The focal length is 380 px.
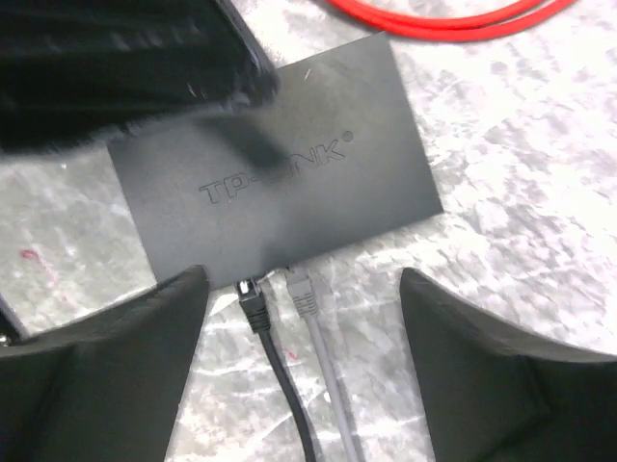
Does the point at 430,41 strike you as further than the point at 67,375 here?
Yes

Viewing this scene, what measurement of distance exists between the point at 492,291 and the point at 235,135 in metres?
0.174

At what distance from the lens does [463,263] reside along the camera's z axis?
22.6 centimetres

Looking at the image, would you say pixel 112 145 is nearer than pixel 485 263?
Yes

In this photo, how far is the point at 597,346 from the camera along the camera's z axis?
0.229 metres

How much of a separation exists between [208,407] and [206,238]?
112 mm

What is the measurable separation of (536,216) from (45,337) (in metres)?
0.239

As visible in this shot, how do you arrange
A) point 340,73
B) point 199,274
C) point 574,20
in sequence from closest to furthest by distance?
point 199,274 < point 340,73 < point 574,20

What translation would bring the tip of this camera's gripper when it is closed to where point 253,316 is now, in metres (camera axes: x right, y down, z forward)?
(-0.030, 0.031, 0.067)

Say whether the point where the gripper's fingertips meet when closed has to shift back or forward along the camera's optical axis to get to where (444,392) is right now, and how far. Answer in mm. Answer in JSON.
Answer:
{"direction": "back", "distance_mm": 56}

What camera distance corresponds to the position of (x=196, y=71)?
0.331 feet

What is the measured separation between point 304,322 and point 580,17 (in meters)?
0.239

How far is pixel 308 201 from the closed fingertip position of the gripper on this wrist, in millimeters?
61

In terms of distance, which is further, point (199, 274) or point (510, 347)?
point (199, 274)

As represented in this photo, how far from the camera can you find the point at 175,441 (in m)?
0.238

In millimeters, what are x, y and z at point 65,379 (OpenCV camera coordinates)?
(-43, 26, 65)

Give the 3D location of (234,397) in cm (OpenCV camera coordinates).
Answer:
(-5.0, 10.5, 23.5)

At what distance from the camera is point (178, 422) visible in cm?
23.7

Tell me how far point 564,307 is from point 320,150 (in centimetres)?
17.5

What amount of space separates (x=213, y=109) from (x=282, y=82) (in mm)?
94

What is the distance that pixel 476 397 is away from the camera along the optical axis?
74 mm

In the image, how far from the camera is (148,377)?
3.78 inches

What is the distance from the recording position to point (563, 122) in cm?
21.9

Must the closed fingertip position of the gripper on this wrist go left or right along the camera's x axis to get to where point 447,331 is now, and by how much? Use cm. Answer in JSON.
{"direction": "right", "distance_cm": 3.7}

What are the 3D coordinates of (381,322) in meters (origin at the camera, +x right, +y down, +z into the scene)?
(0.040, 0.057, 0.230)

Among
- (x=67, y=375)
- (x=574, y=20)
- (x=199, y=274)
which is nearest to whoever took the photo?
(x=67, y=375)

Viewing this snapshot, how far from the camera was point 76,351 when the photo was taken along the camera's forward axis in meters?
0.068
